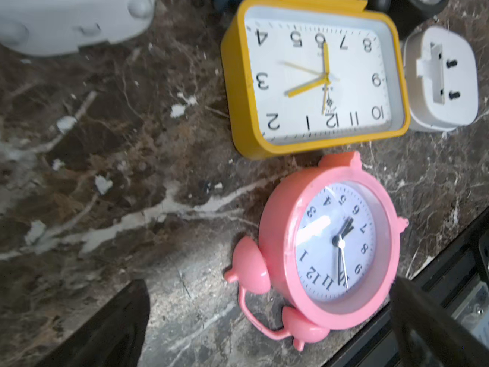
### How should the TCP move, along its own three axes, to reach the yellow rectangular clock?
Right: 3.4 centimeters; up: 4.7 centimeters; forward: 12.4 centimeters

